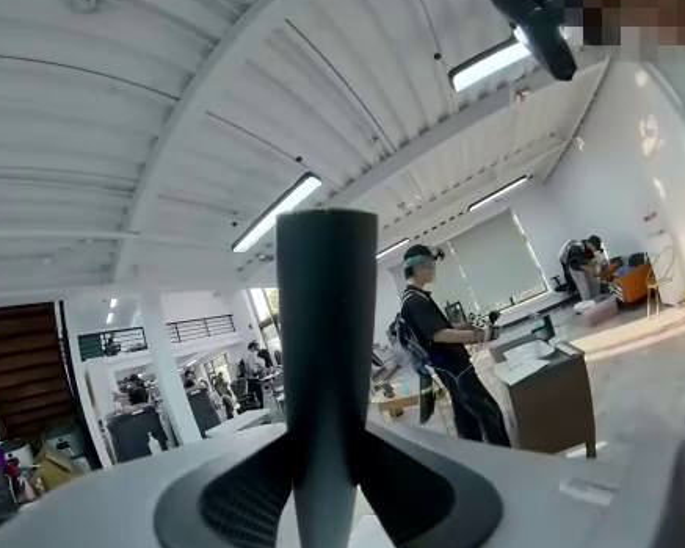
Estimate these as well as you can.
For this image, is the spot at pixel column 149, row 431 less than 1 metre away from the camera?
No.
For this image, is the spot at pixel column 146, row 274 less than 4 metres away from the camera?
Yes.
For this image, is the spot at pixel column 209, row 277 less than 1 metre away from the camera?
No.
For this image, is the spot at pixel column 370, row 155 less than 2 metres away from the camera?
No.
For this image, is the spot at pixel column 201, row 279 less than 2.3 metres away from the camera?
No.
For this image, is the spot at pixel column 157, row 332 less than 4.7 metres away from the camera?
Yes.
Looking at this photo, what's the depth of the spot at pixel column 155, row 331 (meters)?
Approximately 2.12 metres.
How far apart are the spot at pixel column 157, row 332 and the spot at pixel column 149, row 431 in real space, point to point (meters)?
Approximately 1.10 metres.
